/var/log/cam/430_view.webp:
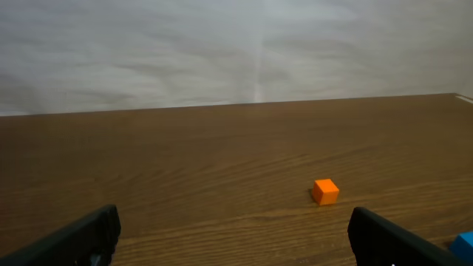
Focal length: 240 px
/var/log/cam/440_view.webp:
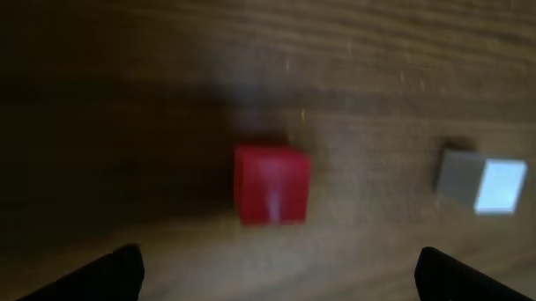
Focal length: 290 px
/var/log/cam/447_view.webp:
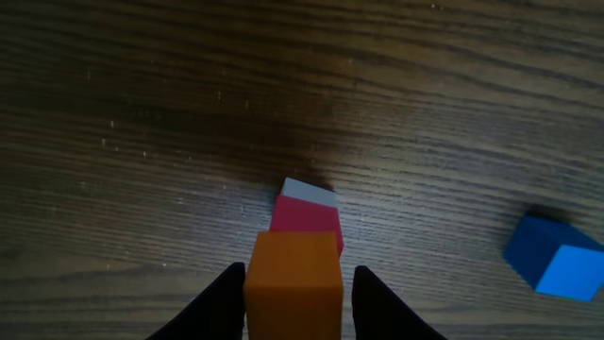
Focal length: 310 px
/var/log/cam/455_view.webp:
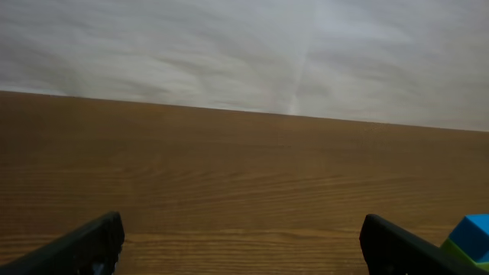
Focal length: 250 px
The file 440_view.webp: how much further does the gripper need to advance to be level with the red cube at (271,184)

0.9 in

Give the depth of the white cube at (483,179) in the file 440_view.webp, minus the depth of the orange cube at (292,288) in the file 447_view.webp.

2.3 in

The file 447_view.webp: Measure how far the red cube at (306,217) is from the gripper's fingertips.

1.1 in

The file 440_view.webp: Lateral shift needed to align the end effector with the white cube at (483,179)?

right by 3.8 in

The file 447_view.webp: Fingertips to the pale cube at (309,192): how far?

2.1 in

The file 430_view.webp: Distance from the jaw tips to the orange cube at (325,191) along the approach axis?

8.0 in

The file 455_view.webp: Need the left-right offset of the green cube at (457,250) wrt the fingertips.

right by 7.8 in

